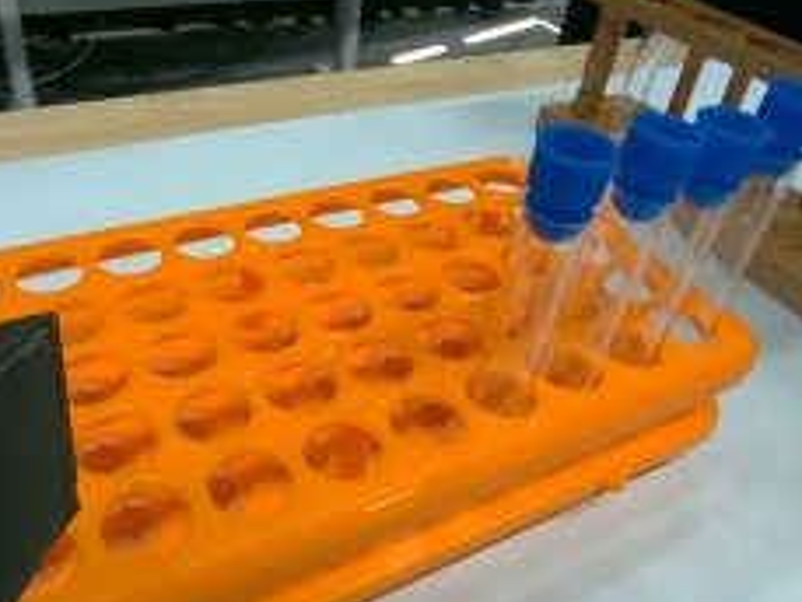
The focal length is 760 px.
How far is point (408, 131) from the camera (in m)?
0.41
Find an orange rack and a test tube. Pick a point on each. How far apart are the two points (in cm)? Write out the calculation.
Orange rack: pixel (302, 470), depth: about 16.5 cm
Test tube: pixel (576, 155), depth: about 15.0 cm
Gap in the image plane: about 8.6 cm
Depth gap = 16.5 - 15.0 = 1.5 cm
Total distance = sqrt(gap in the image plane^2 + depth gap^2) = sqrt(8.6^2 + 1.5^2) = 8.7 cm
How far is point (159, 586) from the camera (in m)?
0.14
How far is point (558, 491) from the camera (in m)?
0.20
